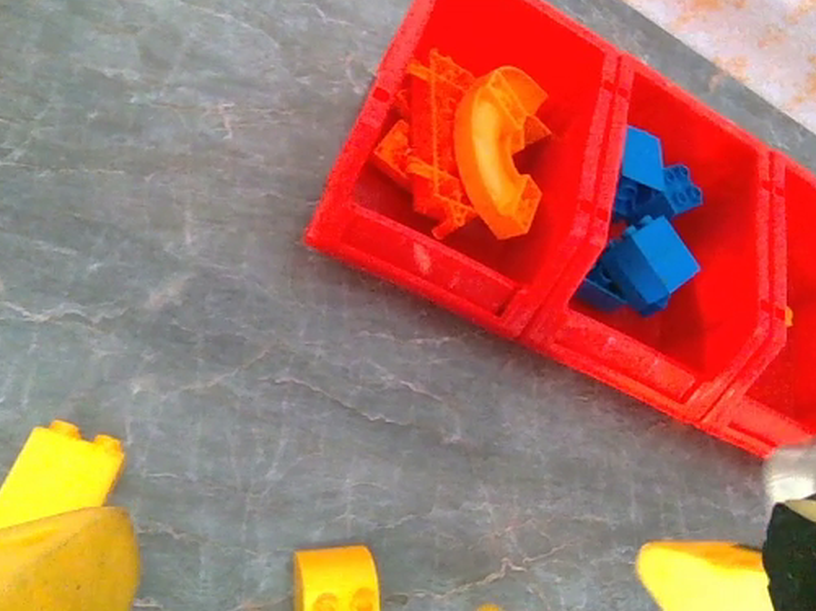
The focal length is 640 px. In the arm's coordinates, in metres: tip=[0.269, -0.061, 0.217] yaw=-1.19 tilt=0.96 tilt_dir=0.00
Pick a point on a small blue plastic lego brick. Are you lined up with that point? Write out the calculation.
Small blue plastic lego brick: at (650, 261)
Spot straight below the gripper: (220, 563)
Gap right in the picture ~ 0.199 m
Gap up in the picture ~ 0.154 m
Picture right, in the arm's axes = (cos(yaw), sin(yaw)) = (cos(-1.19), sin(-1.19)) = (0.372, -0.928)
Picture up, in the arm's axes = (-sin(yaw), cos(yaw)) = (0.928, 0.372)
Move = gap right * picture right + gap up * picture up = 0.199 * (0.372, -0.928) + 0.154 * (0.928, 0.372) = (0.217, -0.127) m
Goal = tip + move = (0.269, -0.061) + (0.217, -0.127) = (0.486, -0.188) m
Distance to move = sqrt(0.217**2 + (-0.127)**2) = 0.251 m
Lined up (within 0.02 m)? 0.251 >= 0.02, so no
